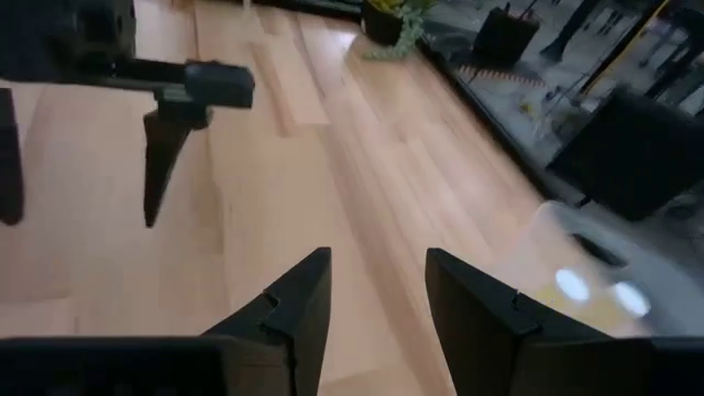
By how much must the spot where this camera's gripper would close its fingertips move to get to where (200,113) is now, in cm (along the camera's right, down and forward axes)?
(-8.7, -6.3, 7.1)

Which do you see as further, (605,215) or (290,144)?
(605,215)

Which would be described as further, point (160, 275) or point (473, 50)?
point (473, 50)

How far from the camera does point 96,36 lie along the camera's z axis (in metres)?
0.162

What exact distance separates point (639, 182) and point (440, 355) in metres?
2.268

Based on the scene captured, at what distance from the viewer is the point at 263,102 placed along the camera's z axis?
405 millimetres

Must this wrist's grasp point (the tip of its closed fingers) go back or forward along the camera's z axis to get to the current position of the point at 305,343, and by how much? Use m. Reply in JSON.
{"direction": "back", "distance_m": 0.042}

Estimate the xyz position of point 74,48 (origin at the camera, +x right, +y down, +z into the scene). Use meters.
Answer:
(-0.127, -0.070, 0.161)

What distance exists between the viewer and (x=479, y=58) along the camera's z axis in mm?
3291

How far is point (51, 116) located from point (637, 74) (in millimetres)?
4251

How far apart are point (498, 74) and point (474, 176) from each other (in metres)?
3.211

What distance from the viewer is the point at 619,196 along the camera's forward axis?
2.008 metres

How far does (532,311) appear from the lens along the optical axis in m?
0.065

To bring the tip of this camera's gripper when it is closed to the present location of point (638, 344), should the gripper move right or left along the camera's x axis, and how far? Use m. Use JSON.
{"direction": "right", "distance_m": 0.021}

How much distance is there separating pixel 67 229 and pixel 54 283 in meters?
0.042

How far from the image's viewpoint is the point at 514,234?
0.380 m

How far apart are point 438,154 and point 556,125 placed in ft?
9.467

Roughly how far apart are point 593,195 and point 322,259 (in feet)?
8.185

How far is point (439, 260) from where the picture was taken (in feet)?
0.306

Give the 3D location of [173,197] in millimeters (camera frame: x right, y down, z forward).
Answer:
(-141, -3, 282)

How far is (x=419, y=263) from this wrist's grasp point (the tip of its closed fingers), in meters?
0.215

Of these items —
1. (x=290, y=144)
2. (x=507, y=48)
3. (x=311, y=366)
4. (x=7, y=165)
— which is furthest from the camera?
(x=507, y=48)

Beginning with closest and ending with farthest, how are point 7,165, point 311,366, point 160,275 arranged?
1. point 311,366
2. point 7,165
3. point 160,275

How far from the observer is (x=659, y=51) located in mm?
3096

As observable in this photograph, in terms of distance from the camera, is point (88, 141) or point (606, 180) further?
point (606, 180)

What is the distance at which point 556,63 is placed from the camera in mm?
3975

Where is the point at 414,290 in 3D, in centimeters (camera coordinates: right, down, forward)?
(5.4, 7.4, 29.2)
